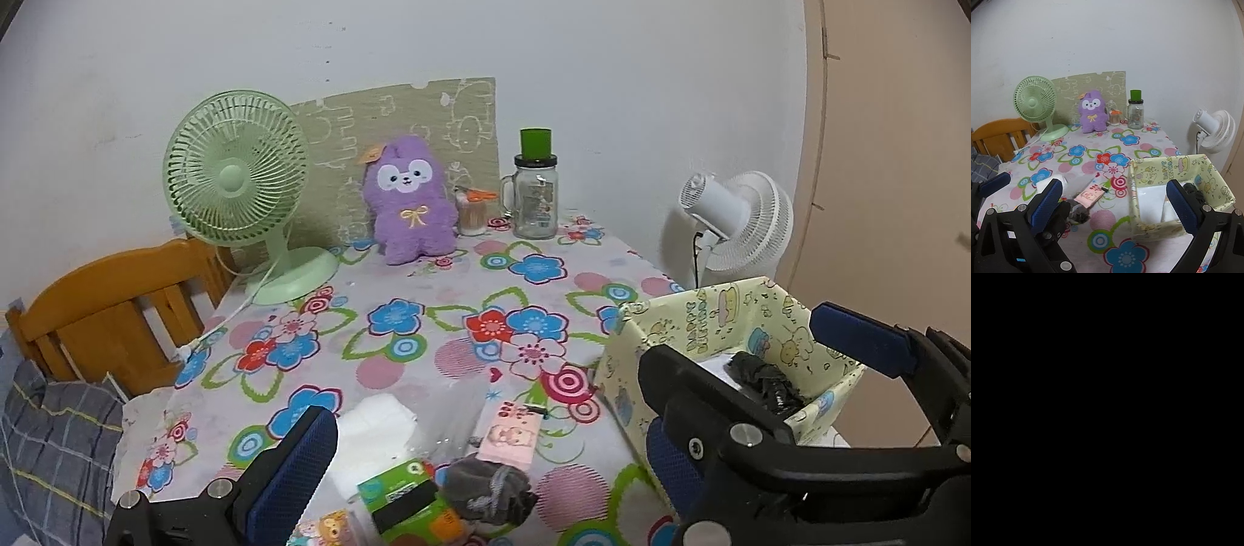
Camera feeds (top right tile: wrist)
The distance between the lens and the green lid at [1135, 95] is 56.4 cm.
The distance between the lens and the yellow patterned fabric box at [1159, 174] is 27.6 cm.
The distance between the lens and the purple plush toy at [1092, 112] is 61.6 cm.
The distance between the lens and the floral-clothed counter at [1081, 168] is 41.0 cm.
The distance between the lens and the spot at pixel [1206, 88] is 64.2 cm.
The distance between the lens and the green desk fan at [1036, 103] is 47.7 cm.
